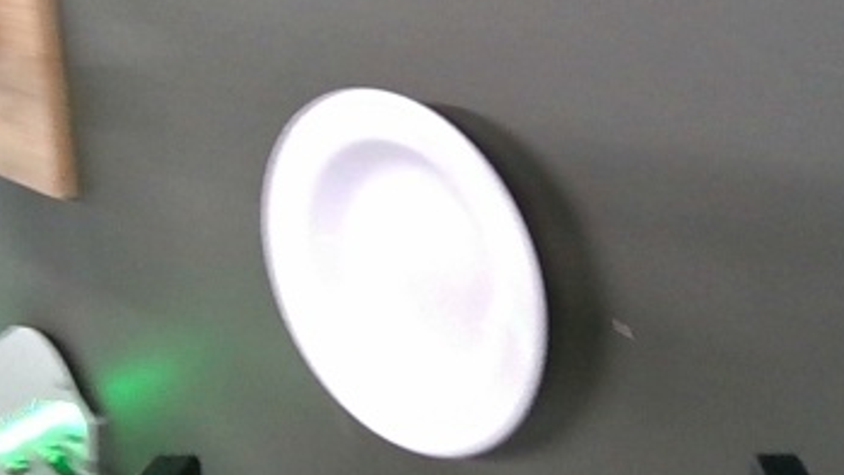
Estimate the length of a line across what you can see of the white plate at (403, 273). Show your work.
Actual span: about 21.9 cm
Opposite edges: (318, 99), (491, 444)
Apparent span = sqrt((491 - 318)^2 + (444 - 99)^2) = 386 px
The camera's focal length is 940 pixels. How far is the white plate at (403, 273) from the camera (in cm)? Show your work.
Depth = focal length * actual span / apparent span = 940 * 21.9 / 386 = 53.3 cm
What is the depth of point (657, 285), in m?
0.469
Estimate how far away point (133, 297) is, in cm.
79.9
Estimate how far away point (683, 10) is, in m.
0.426
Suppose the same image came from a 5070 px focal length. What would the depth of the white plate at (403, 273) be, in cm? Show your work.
Depth = focal length * actual span / apparent span = 5070 * 21.9 / 386 = 287.7 cm
